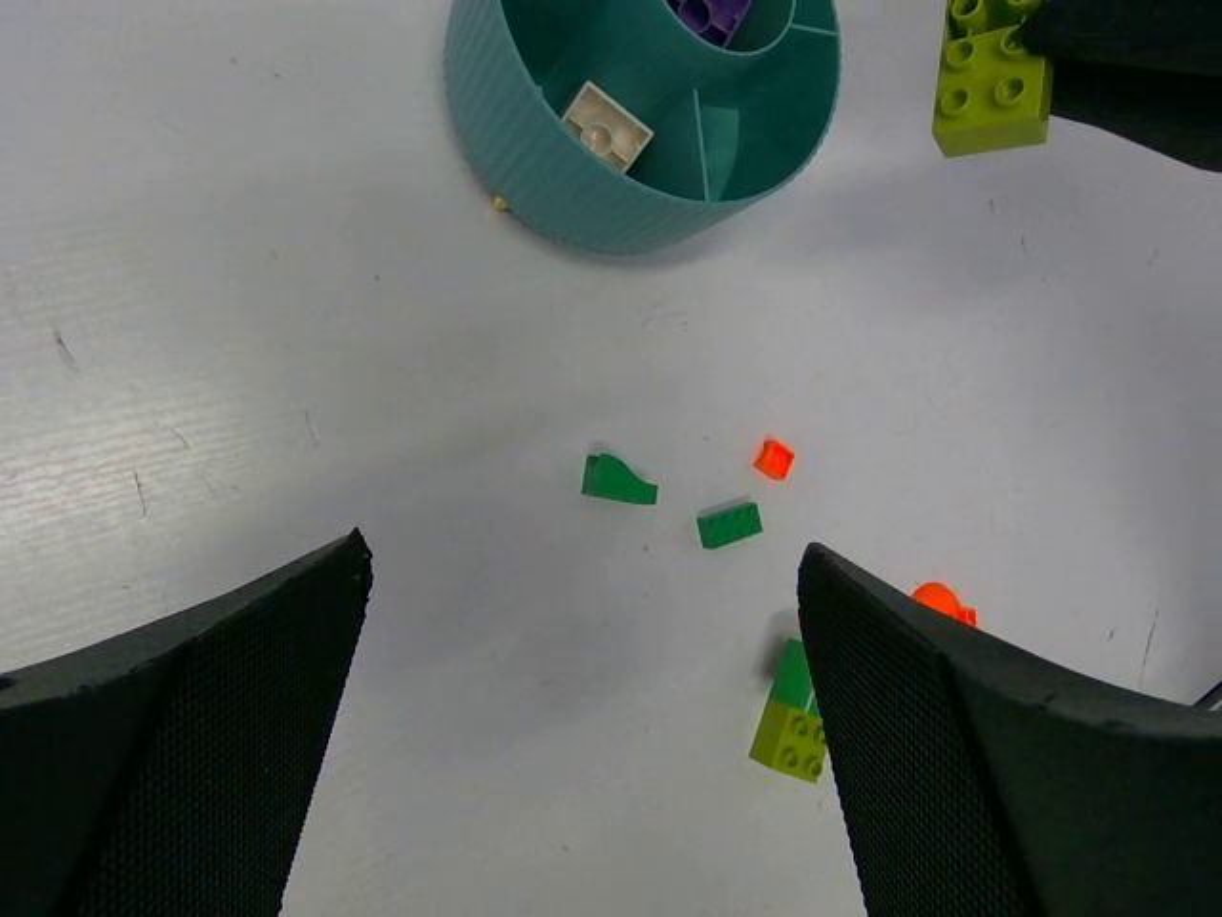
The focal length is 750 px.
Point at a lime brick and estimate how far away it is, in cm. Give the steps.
Location: (791, 746)
Edge pixels: (782, 772), (803, 711)
Size in the image = √((803 − 782)² + (772 − 711)²) = 65 px
Physical size ≈ 3.2 cm
Distance from the camera = focal length × physical size / size in the image = 750 × 3.2 / 65 = 36.9 cm
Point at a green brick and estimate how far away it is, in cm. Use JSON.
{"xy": [995, 86], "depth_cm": 23.3}
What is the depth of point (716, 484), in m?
0.380
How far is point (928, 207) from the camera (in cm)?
45.3
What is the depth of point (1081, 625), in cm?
50.5
